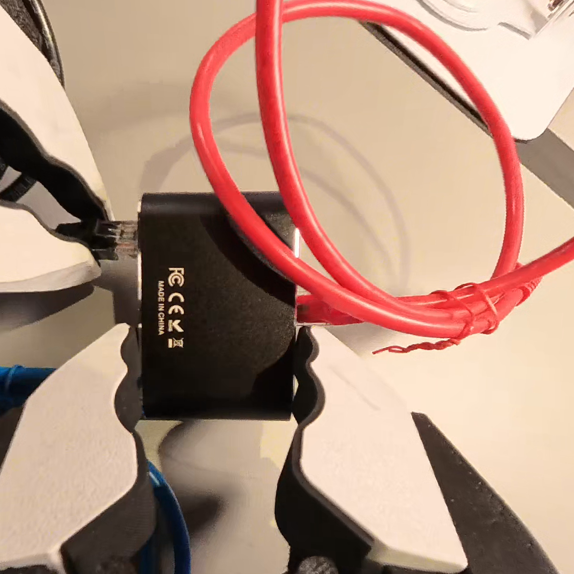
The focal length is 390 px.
Who is nearer to the camera, pixel (416, 186) or pixel (77, 477)?
(A) pixel (77, 477)
(B) pixel (416, 186)
(A)
Who is nearer to the camera, pixel (359, 389) or pixel (35, 493)?
(A) pixel (359, 389)
(B) pixel (35, 493)
(B)
Who is nearer to the camera, pixel (371, 383) or pixel (295, 242)?
(A) pixel (295, 242)
(B) pixel (371, 383)
(B)
